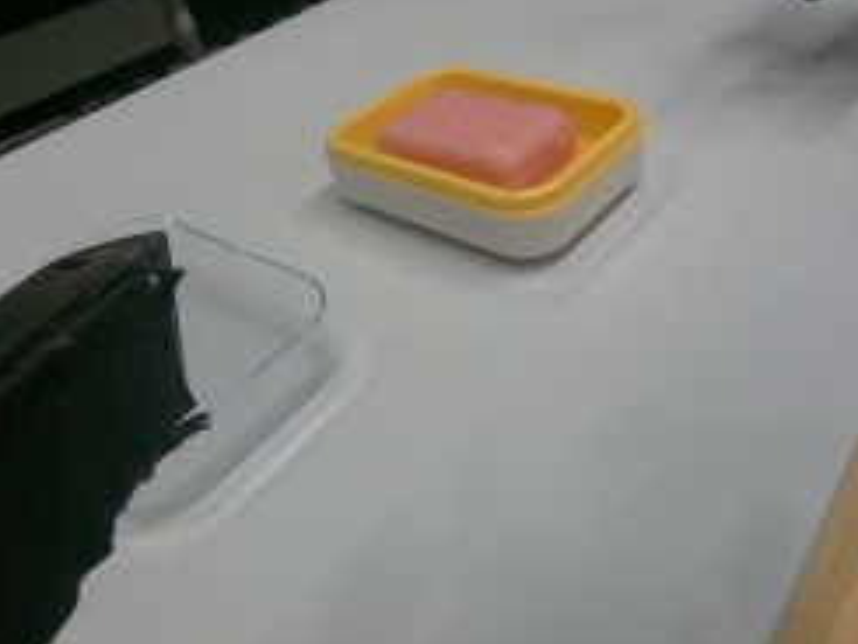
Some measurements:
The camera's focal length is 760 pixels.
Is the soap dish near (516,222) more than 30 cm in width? No
